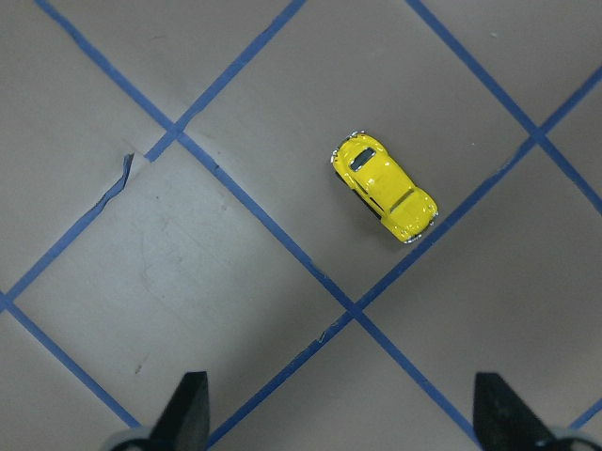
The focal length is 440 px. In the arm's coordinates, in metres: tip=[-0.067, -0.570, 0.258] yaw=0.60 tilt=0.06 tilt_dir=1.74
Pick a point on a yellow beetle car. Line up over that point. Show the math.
Yellow beetle car: at (406, 210)
Where the gripper would land: (312, 270)
Gap right in the image ≈ 0.084 m
Gap up in the image ≈ 0.057 m
Image right, in the arm's axes = (cos(yaw), sin(yaw)) = (cos(0.60), sin(0.60)) = (0.825, 0.565)
Image up, in the arm's axes = (-sin(yaw), cos(yaw)) = (-0.565, 0.825)
Move = gap right × image right + gap up × image up = 0.084 × (0.825, 0.565) + 0.057 × (-0.565, 0.825) = (0.037, 0.094) m
New position = tip + move = (-0.067, -0.570) + (0.037, 0.094) = (-0.030, -0.476) m
Length of the move = √(0.037² + 0.094²) = 0.101 m
Lined up to begin with (within 0.02 m)? 0.101 ≥ 0.02, so no
